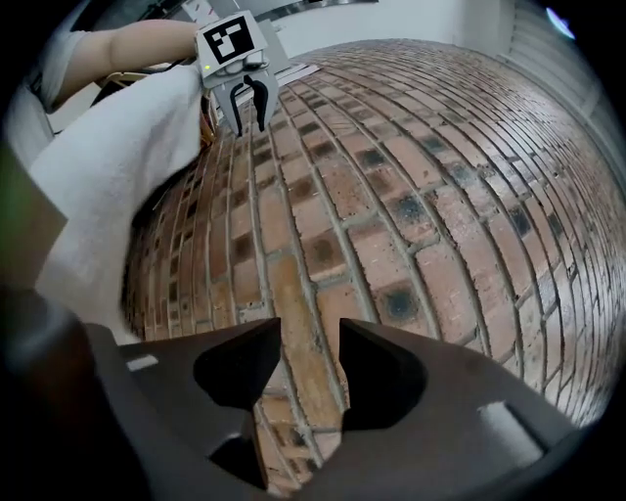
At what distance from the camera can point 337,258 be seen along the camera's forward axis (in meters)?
0.18

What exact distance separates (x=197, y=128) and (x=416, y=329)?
2.553ft

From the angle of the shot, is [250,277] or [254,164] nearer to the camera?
[250,277]

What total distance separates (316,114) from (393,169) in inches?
10.17

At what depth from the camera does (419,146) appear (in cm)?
18.3

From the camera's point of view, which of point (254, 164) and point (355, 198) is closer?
point (355, 198)

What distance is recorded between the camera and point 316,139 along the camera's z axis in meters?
0.26

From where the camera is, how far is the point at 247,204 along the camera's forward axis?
258 millimetres

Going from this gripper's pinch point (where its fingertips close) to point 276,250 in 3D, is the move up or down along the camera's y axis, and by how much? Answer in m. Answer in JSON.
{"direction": "up", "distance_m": 0.048}

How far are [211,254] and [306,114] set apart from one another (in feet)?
1.31

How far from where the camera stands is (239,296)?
0.676ft

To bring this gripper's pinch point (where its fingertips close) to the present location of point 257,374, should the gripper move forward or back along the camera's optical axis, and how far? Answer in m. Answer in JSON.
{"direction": "back", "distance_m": 0.043}

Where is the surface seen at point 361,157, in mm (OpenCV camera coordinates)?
(80, -145, 210)

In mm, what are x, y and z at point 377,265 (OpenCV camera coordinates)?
(74, 22, 160)

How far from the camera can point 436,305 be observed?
0.12 metres

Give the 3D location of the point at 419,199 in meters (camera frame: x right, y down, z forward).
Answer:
(0.141, -0.063, 0.164)

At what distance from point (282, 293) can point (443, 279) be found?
0.20 meters

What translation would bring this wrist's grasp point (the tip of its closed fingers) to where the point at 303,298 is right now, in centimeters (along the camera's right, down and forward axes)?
(-0.3, 1.1, 6.8)

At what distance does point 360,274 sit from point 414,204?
116mm

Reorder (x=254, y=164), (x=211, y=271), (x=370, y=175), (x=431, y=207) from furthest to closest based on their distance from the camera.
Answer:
(x=254, y=164) → (x=211, y=271) → (x=370, y=175) → (x=431, y=207)

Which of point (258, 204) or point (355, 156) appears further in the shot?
point (258, 204)

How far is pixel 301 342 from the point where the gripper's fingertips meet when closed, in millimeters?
83

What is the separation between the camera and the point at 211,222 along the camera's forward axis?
0.28m

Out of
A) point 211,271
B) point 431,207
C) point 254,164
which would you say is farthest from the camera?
point 254,164

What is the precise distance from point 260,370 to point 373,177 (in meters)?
0.24

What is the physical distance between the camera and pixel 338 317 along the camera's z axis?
0.16 meters

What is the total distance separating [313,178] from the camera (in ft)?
0.74
